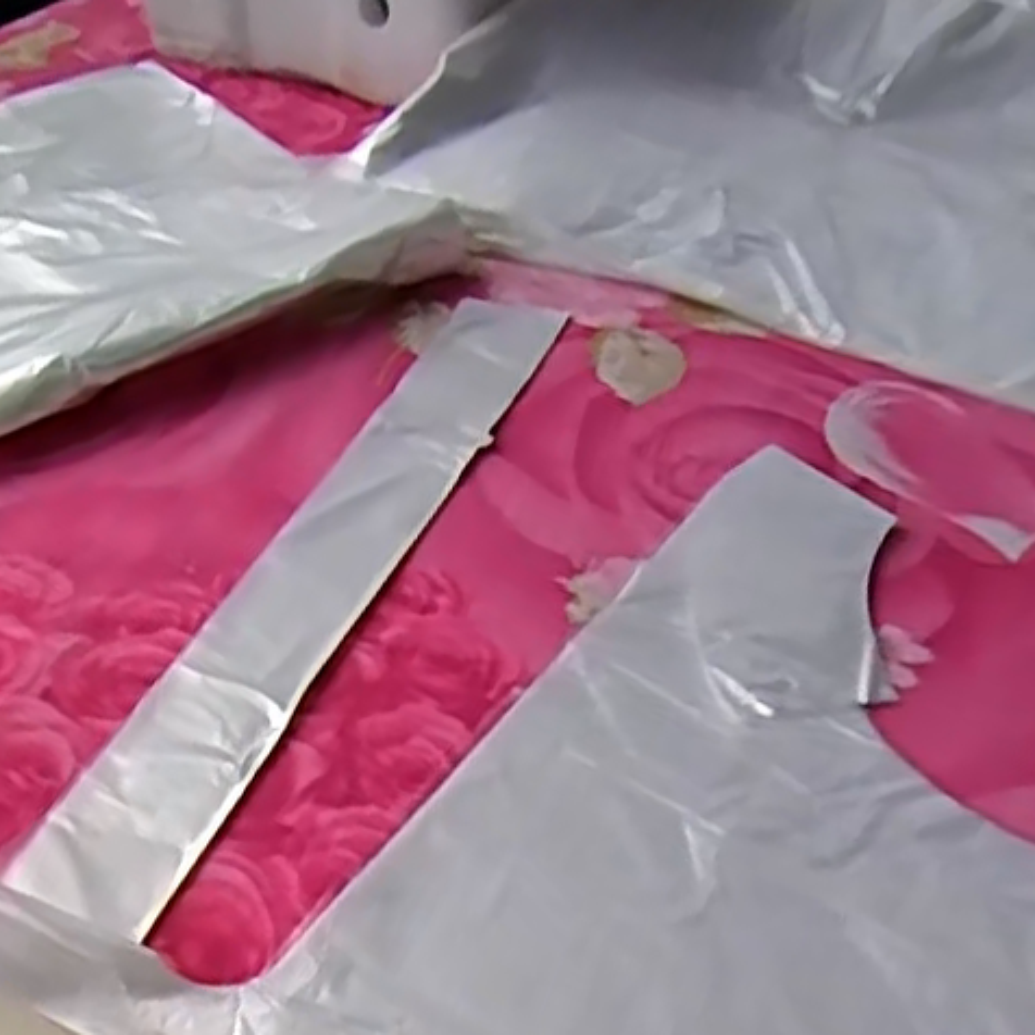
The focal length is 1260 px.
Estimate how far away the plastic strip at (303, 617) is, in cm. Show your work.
Endpoints: (541, 307), (66, 911)
Real size ≈ 32.2 cm
Size in the image = √((541 - 66)² + (911 - 307)²) = 768 px
Distance = focal length · real size / size in the image = 1260 · 32.2 / 768 = 52.8 cm
